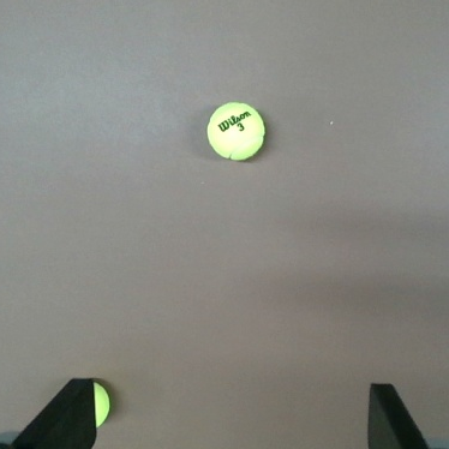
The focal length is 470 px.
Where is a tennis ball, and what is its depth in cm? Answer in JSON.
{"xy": [235, 130], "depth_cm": 54.1}
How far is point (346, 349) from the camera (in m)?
0.655
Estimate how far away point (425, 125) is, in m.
0.604
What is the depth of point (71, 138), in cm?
60.1
